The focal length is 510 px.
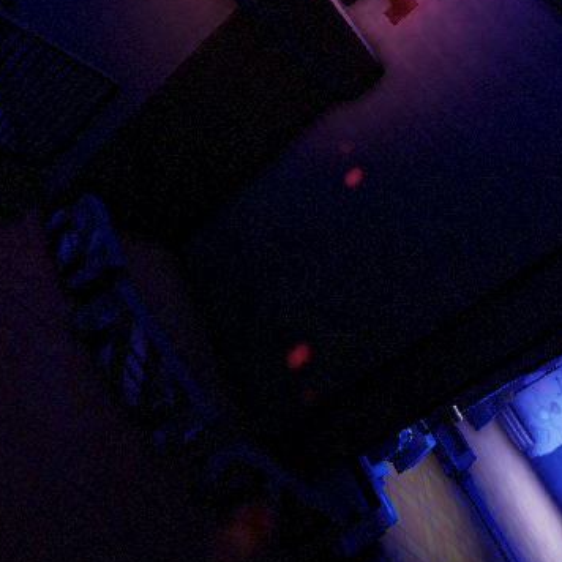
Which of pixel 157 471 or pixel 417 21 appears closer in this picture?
pixel 157 471

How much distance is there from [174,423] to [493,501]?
14291mm

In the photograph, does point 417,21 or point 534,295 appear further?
point 417,21

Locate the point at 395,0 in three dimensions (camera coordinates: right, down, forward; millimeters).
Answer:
(2105, -5106, 8739)

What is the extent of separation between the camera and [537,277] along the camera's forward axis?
7.59 meters

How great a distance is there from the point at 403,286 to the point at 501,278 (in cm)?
158

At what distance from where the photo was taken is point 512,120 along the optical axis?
25.2 ft

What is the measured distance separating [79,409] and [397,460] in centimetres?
875

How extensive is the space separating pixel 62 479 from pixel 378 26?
896 centimetres

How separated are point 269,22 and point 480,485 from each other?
16317 mm

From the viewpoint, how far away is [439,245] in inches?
318

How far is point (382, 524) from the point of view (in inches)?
401

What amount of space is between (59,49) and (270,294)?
5.27 meters

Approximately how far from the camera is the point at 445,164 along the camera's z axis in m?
8.19

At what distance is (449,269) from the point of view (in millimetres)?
7934

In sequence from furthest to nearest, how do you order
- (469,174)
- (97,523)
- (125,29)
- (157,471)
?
(125,29) → (469,174) → (157,471) → (97,523)

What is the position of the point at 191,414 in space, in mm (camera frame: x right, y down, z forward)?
(-1223, 1879, 7503)

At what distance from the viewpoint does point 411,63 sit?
880 centimetres

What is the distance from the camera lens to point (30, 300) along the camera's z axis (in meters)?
7.58

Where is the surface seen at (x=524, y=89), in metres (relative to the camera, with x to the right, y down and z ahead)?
(3.95, -3.10, 7.62)

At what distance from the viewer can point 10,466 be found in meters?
6.02

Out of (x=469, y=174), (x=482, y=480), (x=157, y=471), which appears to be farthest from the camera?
(x=482, y=480)

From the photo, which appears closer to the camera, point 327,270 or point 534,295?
point 534,295
